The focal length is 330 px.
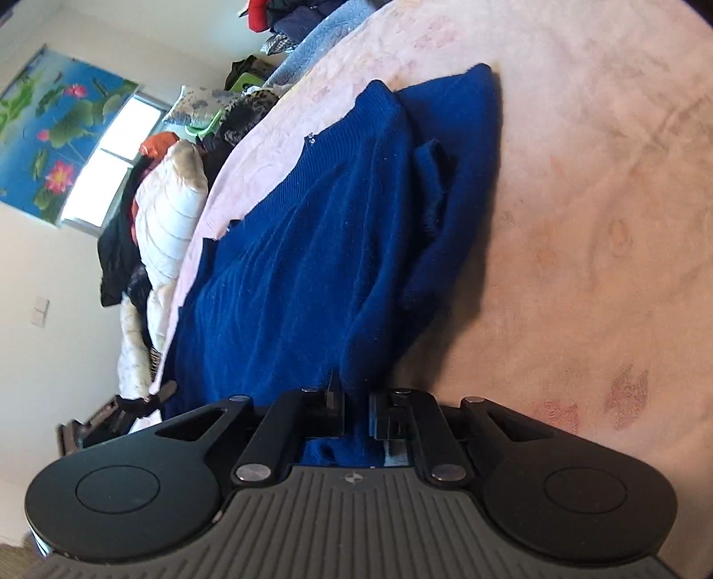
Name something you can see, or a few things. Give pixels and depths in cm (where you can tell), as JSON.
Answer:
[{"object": "window", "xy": [112, 161]}, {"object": "white padded jacket", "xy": [170, 214], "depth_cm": 61.6}]

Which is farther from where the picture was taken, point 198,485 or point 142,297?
point 142,297

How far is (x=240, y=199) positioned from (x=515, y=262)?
1.275 feet

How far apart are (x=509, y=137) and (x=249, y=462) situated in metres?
0.163

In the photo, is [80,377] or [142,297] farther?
[80,377]

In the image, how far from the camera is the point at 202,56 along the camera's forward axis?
1.897 metres

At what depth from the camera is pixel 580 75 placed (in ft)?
0.337

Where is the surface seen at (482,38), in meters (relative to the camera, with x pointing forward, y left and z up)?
(0.162, -0.089, 0.178)

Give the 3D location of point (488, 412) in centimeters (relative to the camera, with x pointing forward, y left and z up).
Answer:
(7.9, -3.6, -3.1)

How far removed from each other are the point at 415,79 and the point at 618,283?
0.679 feet

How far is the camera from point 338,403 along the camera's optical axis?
10.0 centimetres

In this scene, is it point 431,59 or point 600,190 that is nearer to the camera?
point 600,190

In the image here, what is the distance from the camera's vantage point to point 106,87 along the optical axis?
1497 mm

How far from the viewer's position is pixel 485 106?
0.453ft

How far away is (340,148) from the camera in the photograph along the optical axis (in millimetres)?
236

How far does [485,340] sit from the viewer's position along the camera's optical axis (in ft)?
0.382

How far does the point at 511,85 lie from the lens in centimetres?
13.6

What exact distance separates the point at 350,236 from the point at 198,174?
0.597 meters
